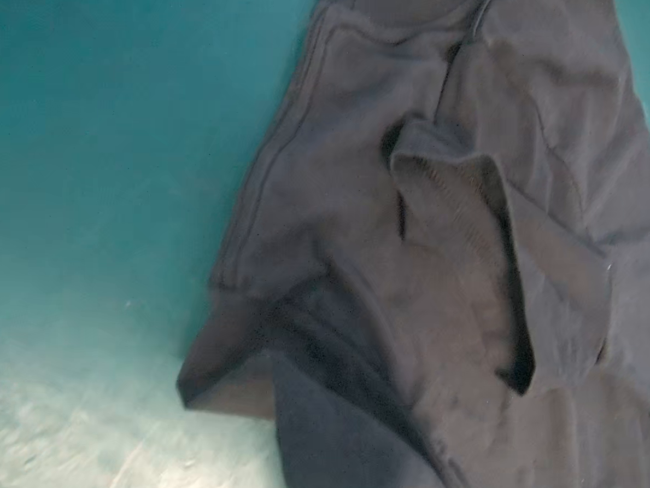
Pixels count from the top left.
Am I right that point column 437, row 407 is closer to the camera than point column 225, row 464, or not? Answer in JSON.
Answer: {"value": false}
